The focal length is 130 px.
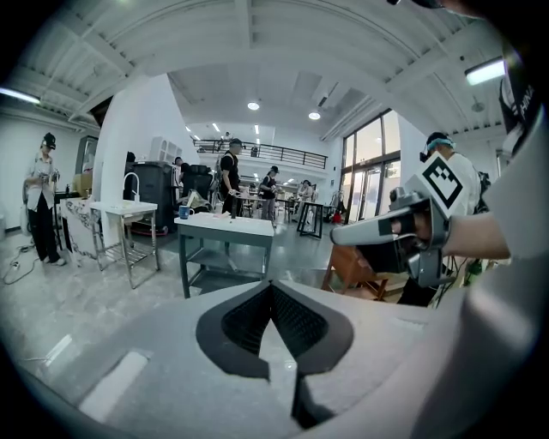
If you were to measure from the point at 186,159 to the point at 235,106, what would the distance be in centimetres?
397.0

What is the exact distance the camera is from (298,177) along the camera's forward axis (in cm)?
680.8

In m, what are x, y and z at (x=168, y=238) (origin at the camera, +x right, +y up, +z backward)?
(-1.420, -0.281, -1.461)

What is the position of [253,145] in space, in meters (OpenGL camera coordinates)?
(-1.103, 3.971, -6.480)

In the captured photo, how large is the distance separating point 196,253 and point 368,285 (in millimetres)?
1909

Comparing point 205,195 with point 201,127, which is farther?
point 201,127

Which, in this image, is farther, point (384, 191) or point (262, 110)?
point (262, 110)

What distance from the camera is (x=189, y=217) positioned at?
91.1 centimetres

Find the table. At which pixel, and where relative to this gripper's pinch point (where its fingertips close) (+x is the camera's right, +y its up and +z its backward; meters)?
[224, 225], offset (-0.363, -0.003, -0.786)

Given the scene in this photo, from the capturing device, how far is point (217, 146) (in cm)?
633.5

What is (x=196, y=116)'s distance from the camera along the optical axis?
5.274 metres

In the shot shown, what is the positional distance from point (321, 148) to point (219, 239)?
24.602 feet

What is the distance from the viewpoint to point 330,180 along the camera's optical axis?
6242 mm

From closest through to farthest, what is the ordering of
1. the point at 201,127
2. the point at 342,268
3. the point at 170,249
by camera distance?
the point at 342,268
the point at 170,249
the point at 201,127

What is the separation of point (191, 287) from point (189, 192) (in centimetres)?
147.6

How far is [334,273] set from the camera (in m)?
1.353

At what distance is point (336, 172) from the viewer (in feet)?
19.202

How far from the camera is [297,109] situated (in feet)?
16.561
